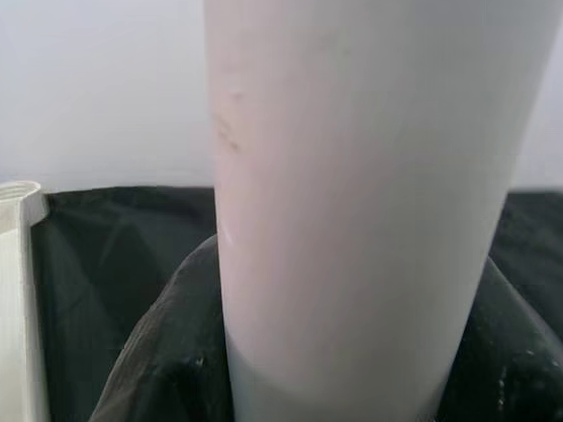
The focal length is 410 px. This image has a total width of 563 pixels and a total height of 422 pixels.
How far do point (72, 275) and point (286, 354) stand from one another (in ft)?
1.36

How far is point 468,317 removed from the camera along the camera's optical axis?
6.1 centimetres

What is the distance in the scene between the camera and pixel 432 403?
6.3 centimetres

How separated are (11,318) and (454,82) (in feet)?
1.34

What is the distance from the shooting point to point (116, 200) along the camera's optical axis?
452 millimetres

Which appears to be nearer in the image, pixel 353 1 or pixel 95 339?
pixel 353 1

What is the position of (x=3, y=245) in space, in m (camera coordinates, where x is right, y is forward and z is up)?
(-0.298, 0.439, -0.037)

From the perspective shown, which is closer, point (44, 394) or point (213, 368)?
point (213, 368)

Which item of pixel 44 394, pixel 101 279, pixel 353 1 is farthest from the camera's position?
pixel 101 279

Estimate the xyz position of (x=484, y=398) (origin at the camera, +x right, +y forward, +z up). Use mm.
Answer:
(29, 58, -27)

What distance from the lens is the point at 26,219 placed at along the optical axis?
0.44 m

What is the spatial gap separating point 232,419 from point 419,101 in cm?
5.7

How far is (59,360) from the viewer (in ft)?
1.09

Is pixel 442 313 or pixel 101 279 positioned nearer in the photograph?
pixel 442 313

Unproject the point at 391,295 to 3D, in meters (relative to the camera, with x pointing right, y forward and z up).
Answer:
(0.014, 0.053, -0.011)

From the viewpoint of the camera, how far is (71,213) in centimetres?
45.1

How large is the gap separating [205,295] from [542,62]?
58 mm

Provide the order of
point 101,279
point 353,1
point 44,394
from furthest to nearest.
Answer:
point 101,279 > point 44,394 > point 353,1

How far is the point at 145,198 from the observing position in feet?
1.47

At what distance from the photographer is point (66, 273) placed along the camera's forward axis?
0.41 m

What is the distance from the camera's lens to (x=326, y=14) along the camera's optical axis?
4.5 centimetres

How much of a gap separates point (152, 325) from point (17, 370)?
323 millimetres

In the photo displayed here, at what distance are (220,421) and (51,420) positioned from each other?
0.940 ft
